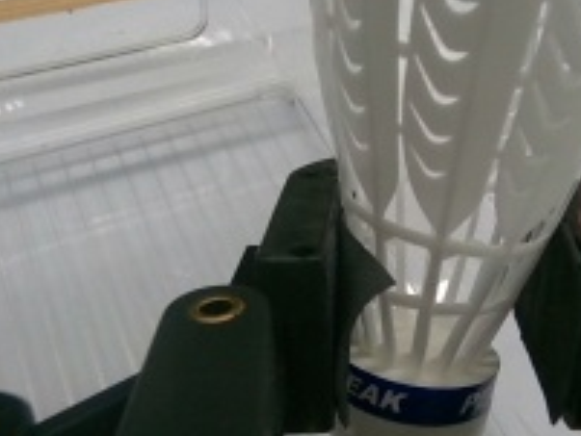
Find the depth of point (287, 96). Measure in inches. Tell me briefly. 11.8 in or so.
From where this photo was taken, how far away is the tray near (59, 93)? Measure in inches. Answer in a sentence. The depth is 11.7 in.
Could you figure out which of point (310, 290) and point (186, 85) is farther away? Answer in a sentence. That's point (186, 85).
